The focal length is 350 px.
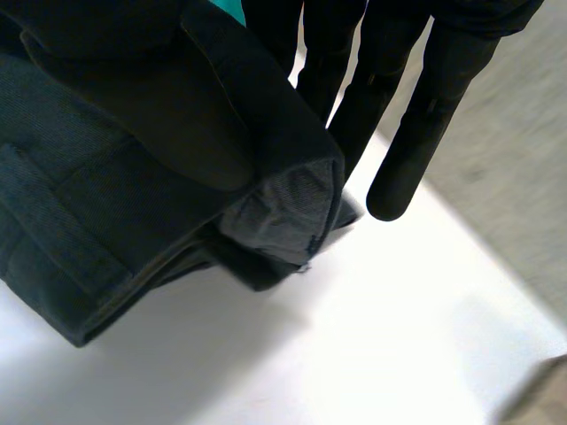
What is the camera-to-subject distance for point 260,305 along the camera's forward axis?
21.7 centimetres

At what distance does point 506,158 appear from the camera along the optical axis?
569mm

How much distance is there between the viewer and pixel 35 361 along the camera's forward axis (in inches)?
5.25

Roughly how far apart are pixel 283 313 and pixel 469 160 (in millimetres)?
522

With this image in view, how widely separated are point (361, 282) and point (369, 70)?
201 millimetres

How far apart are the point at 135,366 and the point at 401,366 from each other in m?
0.189

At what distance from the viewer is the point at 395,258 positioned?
0.361 m

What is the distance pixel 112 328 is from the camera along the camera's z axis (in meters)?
0.158

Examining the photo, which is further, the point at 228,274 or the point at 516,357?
the point at 516,357

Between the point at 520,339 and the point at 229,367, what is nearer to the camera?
the point at 229,367

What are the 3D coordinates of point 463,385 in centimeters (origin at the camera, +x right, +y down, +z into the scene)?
(14.9, 14.3, 28.1)

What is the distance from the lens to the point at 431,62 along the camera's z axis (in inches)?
4.55

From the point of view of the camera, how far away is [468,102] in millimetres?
590

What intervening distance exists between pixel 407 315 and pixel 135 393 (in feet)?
0.763

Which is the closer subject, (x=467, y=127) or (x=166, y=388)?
(x=166, y=388)

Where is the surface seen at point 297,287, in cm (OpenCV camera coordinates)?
(1.2, 5.5, 24.7)

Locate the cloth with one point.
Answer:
[274, 204]

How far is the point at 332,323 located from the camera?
0.243m
